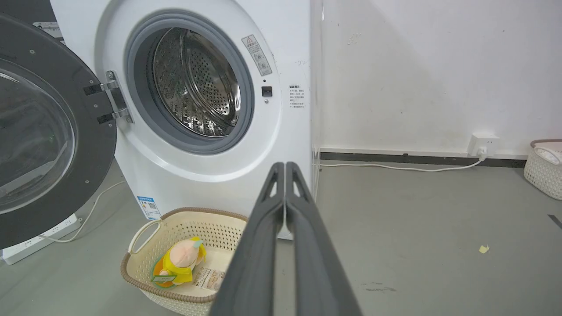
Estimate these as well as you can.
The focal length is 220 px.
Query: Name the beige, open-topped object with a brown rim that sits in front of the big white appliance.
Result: A laundry basket
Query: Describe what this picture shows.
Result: A gripper points toward a white front-loading washing machine with its door open, with a beige basket holding a colourful soft-looking item on the grey floor in front of it.
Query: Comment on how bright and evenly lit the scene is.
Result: The scene is fairly brightly and evenly lit, with only soft shadows.
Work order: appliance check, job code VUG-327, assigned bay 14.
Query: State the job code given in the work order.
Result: The job code is VUG-327.
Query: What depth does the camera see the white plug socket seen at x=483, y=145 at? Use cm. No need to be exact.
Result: Roughly 87 cm.
